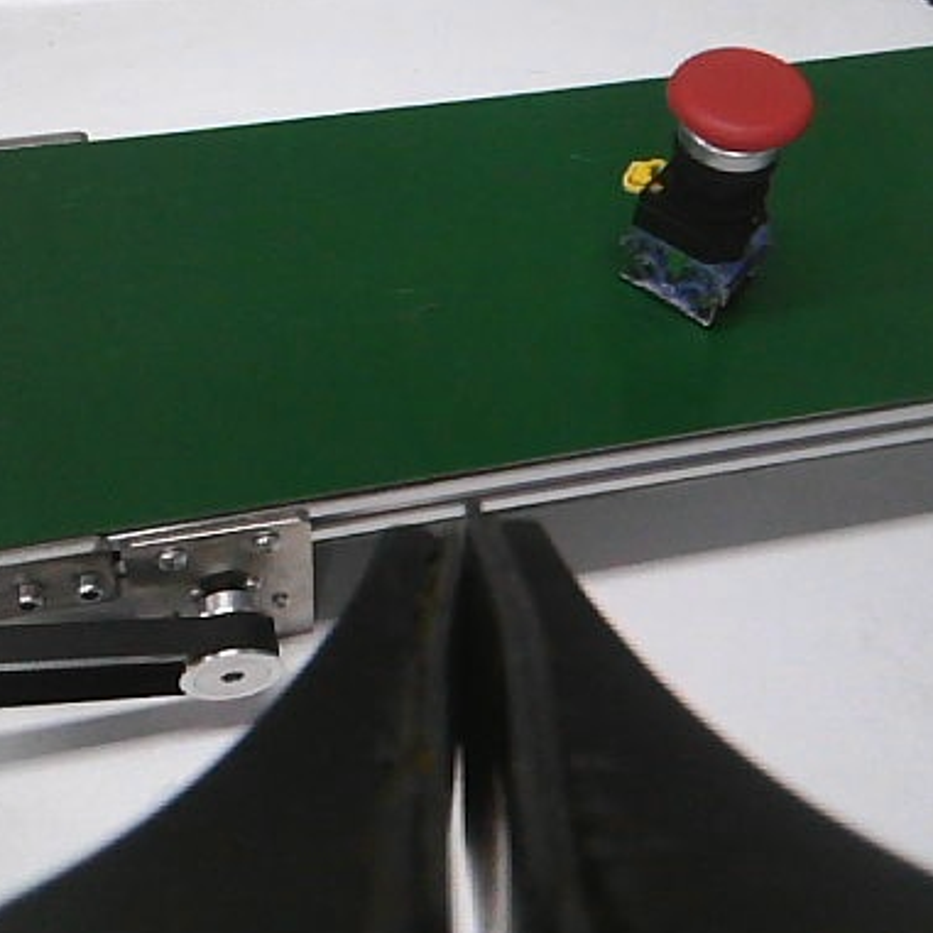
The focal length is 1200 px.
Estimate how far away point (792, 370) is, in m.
0.351
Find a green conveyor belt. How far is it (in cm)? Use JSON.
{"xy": [145, 331], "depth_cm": 35.1}
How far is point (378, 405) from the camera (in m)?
0.338
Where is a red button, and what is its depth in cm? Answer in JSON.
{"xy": [738, 99], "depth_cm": 30.5}
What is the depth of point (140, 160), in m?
0.395
